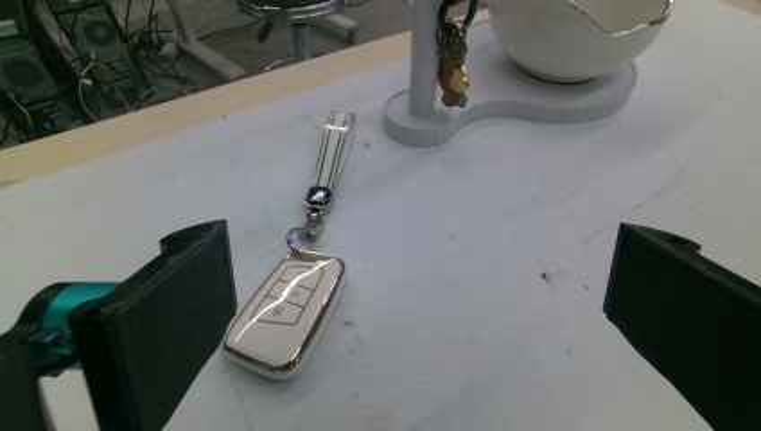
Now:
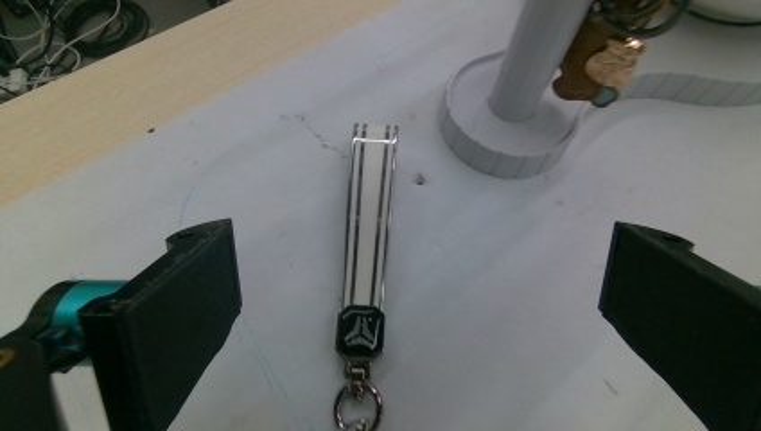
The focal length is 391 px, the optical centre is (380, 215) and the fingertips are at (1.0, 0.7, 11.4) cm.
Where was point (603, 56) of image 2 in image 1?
[454, 78]
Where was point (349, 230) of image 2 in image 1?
[319, 160]
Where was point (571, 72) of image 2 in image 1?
[445, 90]
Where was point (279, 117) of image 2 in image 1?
[294, 115]
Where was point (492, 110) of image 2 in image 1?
[409, 112]
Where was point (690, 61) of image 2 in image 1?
[526, 96]
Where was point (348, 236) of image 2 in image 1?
[318, 162]
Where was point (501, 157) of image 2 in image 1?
[409, 130]
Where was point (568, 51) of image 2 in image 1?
[440, 77]
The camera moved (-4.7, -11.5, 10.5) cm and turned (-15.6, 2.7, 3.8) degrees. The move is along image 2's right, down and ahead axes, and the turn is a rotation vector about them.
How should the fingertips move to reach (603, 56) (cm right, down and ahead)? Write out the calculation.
Match in image 1: (454, 78)
Lens distortion: small
Without the rotation = (454, 78) rotated by (15.6, -2.7, -3.8) degrees = (430, -61)
Parallax in x = 430 - 603 = -173 px
Pixels from centre = 430 - 380 = 50 px
Depth = (focal length · move right - pixels from centre · move ahead) / parallax = (391 · (-4.7) - 50 · 10.5) / (-173) = (-1837.7 - 525) / (-173) = -2362.7 / (-173) = 13.7 cm
Right of the camera = (x - centre x) · depth / focal length = (603 - 380) · 13.7 / 391 = 7.8 cm
Down from the camera = (y - centre y) · depth / focal length = (56 - 215) · 13.7 / 391 = -5.6 cm
Offset = (right, down, depth) - fingertips = (7.8, -5.6, 13.7) - (1.0, 0.7, 11.4) = (6.8, -6.3, 2.3) cm
Between the fingers? no
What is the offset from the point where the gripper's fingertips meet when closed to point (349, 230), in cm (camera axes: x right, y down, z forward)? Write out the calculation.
Match in image 1: (319, 160)
Lens distortion: small
Without the rotation = (319, 160) rotated by (15.6, -2.7, -3.8) degrees = (287, 48)
Parallax in y = 48 - 230 = -182 px
Pixels from centre = 48 - 215 = -167 px
Depth = (focal length · move down - pixels from centre · move ahead) / parallax = (391 · (-11.5) - (-167) · 10.5) / (-182) = (-4496.5 - (-1753.5)) / (-182) = -2743 / (-182) = 15.1 cm
Right of the camera = (x - centre x) · depth / focal length = (349 - 380) · 15.1 / 391 = -1.2 cm
Down from the camera = (y - centre y) · depth / focal length = (230 - 215) · 15.1 / 391 = 0.6 cm
Offset = (right, down, depth) - fingertips = (-1.2, 0.6, 15.1) - (1.0, 0.7, 11.4) = (-2.2, -0.1, 3.7) cm
Between the fingers? no
